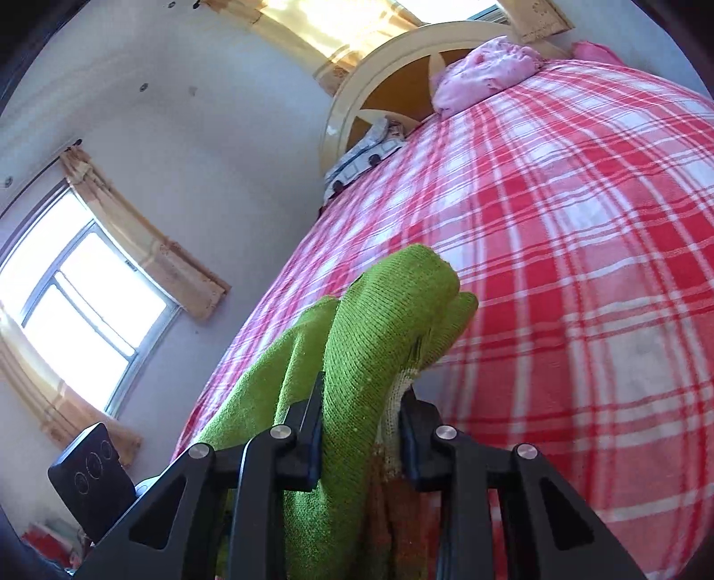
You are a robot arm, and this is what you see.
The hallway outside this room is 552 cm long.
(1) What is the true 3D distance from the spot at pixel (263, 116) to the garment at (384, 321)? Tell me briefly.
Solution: My estimate is 2.18 m.
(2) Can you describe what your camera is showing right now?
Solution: A black gripper is holding a green knitted cloth item beside a bed covered with a red and white plaid sheet, in a room with pale walls and curtained windows.
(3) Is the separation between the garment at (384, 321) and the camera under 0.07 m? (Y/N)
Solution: N
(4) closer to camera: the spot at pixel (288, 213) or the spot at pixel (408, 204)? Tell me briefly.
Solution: It's the spot at pixel (408, 204).
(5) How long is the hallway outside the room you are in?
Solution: 552 cm
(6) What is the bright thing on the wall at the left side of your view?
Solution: A window
